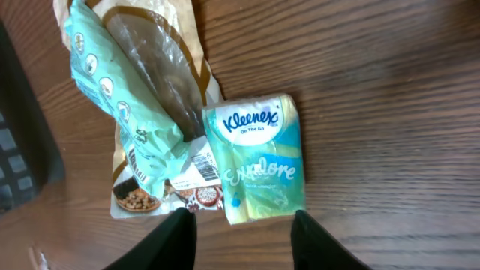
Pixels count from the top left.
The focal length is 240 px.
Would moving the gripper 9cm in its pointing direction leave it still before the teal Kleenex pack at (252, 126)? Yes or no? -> No
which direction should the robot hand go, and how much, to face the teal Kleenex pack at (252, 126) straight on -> Right 0.7cm / up 1.8cm
